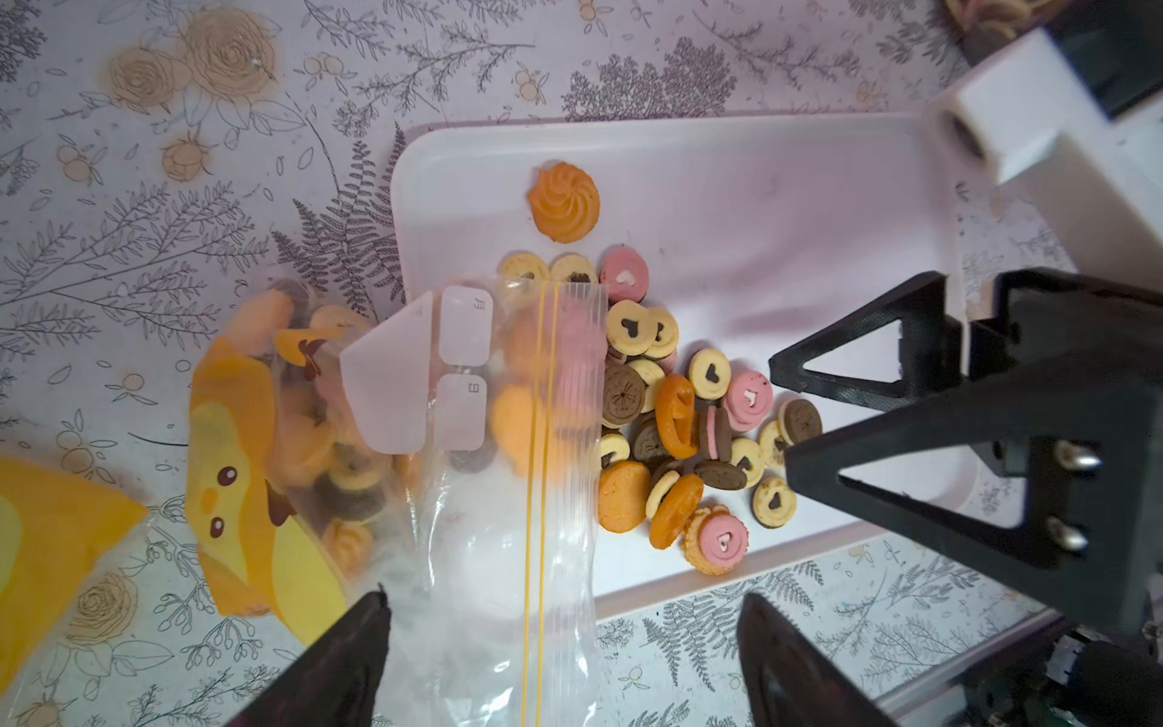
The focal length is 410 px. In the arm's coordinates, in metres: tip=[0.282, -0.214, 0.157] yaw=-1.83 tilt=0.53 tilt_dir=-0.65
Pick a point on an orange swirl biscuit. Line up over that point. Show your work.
Orange swirl biscuit: at (564, 202)
Spot straight below the gripper: (513, 474)
Gap right in the picture ≈ 0.027 m
Gap up in the picture ≈ 0.145 m
Picture right, in the arm's axes = (cos(yaw), sin(yaw)) = (cos(-1.83), sin(-1.83)) = (-0.256, -0.967)
Picture up, in the arm's axes = (-sin(yaw), cos(yaw)) = (0.967, -0.256)
Move = gap right × picture right + gap up × picture up = 0.027 × (-0.256, -0.967) + 0.145 × (0.967, -0.256) = (0.133, -0.063) m
Target = tip + move = (0.282, -0.214) + (0.133, -0.063) = (0.415, -0.277) m
Distance to move = √(0.133² + (-0.063)²) = 0.147 m
Lined up before moving (within 0.02 m)? 0.147 ≥ 0.02, so no
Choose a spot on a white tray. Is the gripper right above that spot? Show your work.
White tray: at (786, 208)
Spot straight below the gripper: (513, 474)
Gap right in the picture ≈ 0.180 m
Gap up in the picture ≈ 0.159 m
Picture right, in the arm's axes = (cos(yaw), sin(yaw)) = (cos(-1.83), sin(-1.83)) = (-0.256, -0.967)
Picture up, in the arm's axes = (-sin(yaw), cos(yaw)) = (0.967, -0.256)
Move = gap right × picture right + gap up × picture up = 0.180 × (-0.256, -0.967) + 0.159 × (0.967, -0.256) = (0.108, -0.215) m
Target = tip + move = (0.282, -0.214) + (0.108, -0.215) = (0.390, -0.429) m
Distance to move = √(0.108² + (-0.215)²) = 0.241 m
Lined up (within 0.02 m)? 0.241 ≥ 0.02, so no
